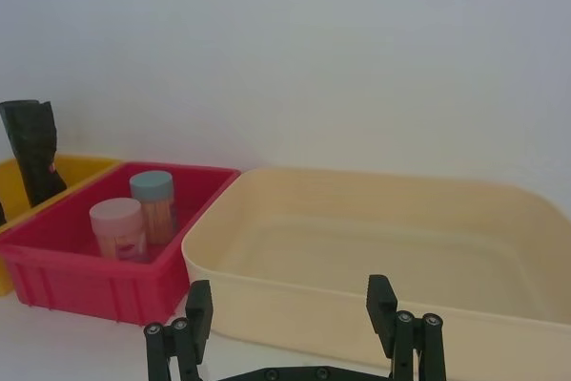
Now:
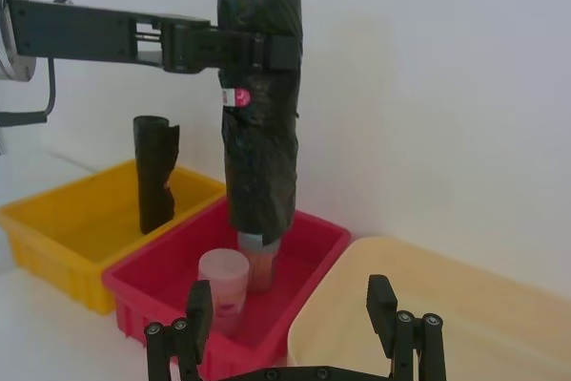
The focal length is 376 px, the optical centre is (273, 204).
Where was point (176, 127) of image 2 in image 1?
[47, 103]
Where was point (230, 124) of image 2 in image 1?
moved
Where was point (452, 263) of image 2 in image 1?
[330, 173]
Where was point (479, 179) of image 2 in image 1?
[331, 93]
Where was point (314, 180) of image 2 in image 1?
[197, 133]
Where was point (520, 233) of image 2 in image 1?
[374, 132]
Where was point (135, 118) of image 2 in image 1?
[0, 104]
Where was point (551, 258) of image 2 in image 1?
[402, 146]
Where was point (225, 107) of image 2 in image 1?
moved
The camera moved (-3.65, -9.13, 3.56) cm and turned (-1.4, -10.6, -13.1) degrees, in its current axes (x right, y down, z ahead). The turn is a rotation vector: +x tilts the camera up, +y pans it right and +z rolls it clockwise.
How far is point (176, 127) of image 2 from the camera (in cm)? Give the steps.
Same point in image 1: (47, 103)
Lens distortion: small
Corrected for the turn = (47, 103) rotated by (1.4, 10.6, 13.1) degrees = (158, 64)
Shift in y = 64 - 127 = -63 px
Pixels from centre = 64 - 204 = -140 px
Depth = (focal length * move down - pixels from centre * move ahead) / shift = (376 * (-9.13) - (-140) * 3.56) / (-63) = (-3432.88 - (-498.4)) / (-63) = -2934.48 / (-63) = 46.6 cm
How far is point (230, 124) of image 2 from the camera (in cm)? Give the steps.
Same point in image 1: it moved, so can't triangulate
Depth by eye: about 23.6 cm
